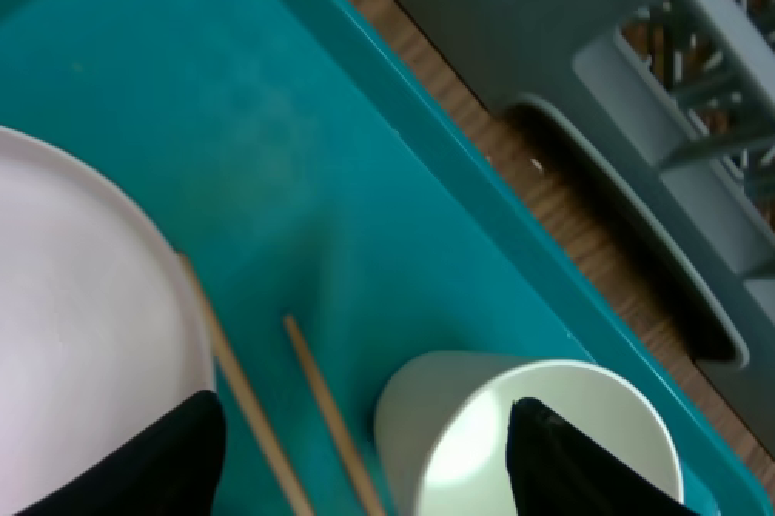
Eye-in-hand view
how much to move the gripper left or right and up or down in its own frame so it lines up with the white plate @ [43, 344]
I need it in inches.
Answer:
left: 4.5 in and down: 1.5 in
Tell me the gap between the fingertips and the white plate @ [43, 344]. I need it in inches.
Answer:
5.5 in
